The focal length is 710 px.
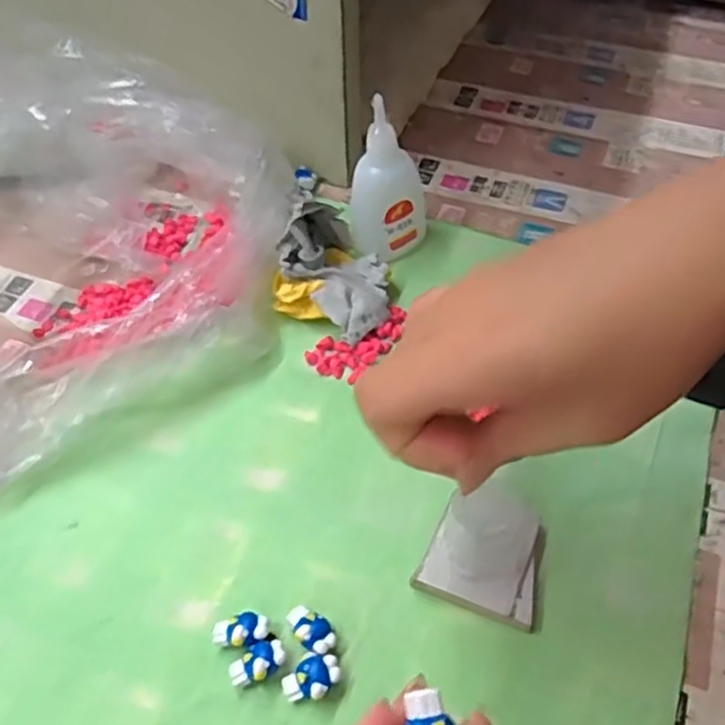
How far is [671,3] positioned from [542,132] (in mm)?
201

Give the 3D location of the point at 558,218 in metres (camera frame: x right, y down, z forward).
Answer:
(0.123, -0.090, 0.445)

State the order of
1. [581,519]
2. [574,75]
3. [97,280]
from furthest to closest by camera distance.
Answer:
[574,75]
[97,280]
[581,519]

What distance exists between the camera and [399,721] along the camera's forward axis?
7.10 inches

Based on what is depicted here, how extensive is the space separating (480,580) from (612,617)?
56 millimetres

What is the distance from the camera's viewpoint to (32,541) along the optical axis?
315mm

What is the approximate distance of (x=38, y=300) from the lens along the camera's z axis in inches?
16.23

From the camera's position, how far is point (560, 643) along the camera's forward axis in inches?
11.11

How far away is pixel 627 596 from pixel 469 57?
1.422 feet

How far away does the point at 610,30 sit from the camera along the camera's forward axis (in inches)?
22.54

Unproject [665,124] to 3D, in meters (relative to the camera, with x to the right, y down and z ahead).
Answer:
(0.211, -0.166, 0.495)

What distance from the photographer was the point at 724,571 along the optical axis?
0.298 m

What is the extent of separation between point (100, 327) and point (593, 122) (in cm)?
36.9

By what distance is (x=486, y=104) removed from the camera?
525 millimetres

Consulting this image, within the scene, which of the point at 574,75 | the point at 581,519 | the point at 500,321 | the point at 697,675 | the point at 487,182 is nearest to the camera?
the point at 500,321

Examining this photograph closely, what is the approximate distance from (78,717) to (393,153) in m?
0.300

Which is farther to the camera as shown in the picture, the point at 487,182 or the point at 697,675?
the point at 487,182

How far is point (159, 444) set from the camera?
34.7 cm

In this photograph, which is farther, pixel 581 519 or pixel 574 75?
pixel 574 75

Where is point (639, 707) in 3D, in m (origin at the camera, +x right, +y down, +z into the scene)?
(0.104, 0.130, 0.267)

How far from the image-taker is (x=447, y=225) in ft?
1.439

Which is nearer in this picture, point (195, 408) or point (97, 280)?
point (195, 408)

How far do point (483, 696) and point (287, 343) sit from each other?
7.84 inches
